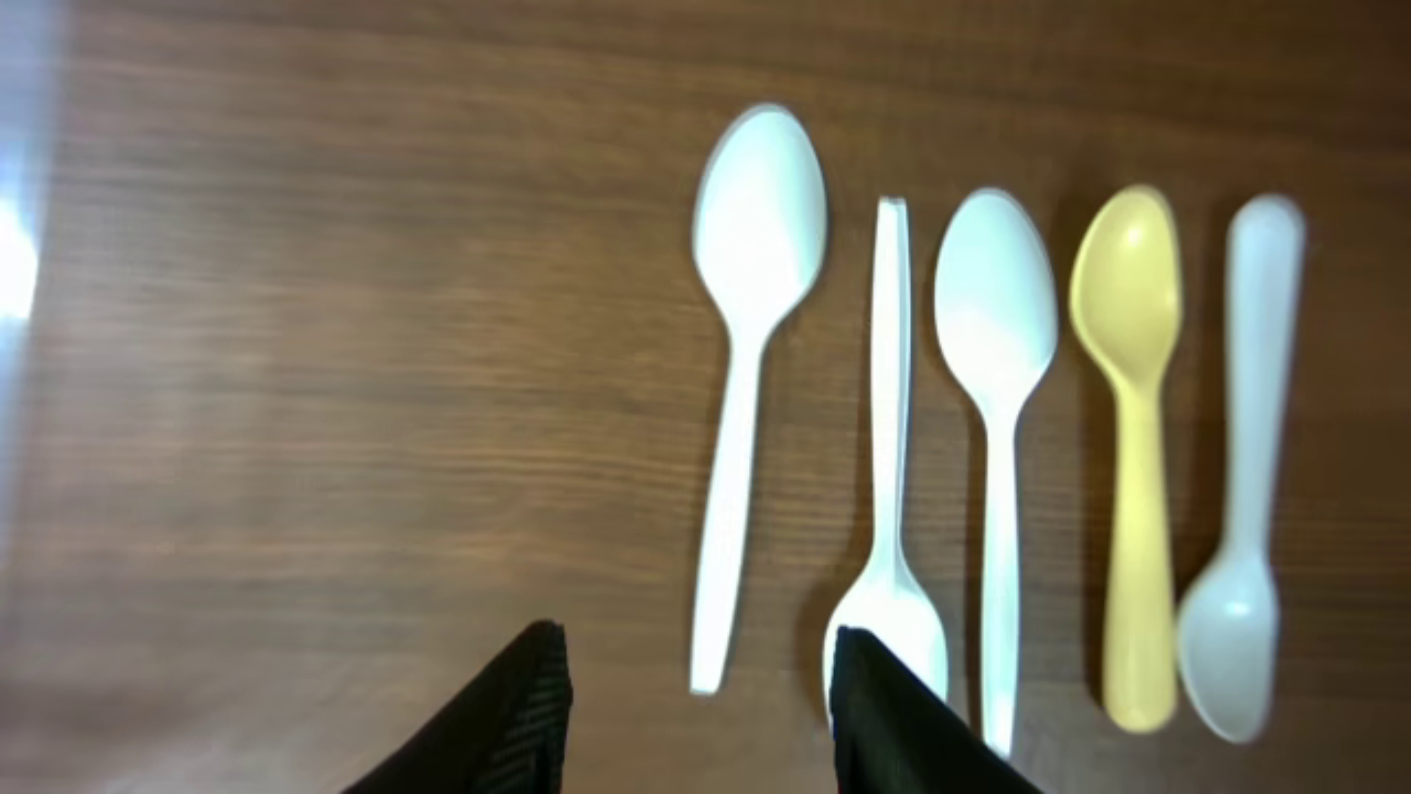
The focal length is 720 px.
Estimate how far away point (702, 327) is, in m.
0.20
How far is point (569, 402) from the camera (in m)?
0.20
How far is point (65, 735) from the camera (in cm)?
19.3
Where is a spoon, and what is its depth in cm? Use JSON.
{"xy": [1125, 298], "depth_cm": 20.2}
